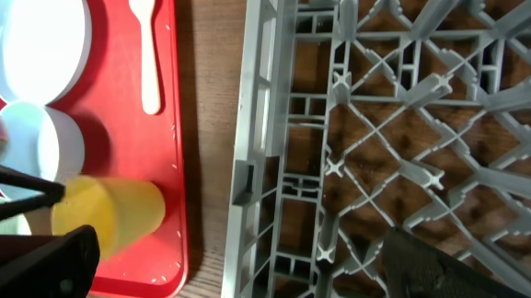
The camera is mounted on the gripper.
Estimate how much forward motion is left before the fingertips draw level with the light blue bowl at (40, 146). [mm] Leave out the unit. 268
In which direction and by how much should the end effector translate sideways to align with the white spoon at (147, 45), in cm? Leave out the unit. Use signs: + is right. -10.3
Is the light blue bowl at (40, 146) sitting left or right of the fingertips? left
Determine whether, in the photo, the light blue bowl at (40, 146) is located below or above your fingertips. above
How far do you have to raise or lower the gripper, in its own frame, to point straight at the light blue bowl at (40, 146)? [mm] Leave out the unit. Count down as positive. 106
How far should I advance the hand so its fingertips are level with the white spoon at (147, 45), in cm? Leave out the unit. 26.5
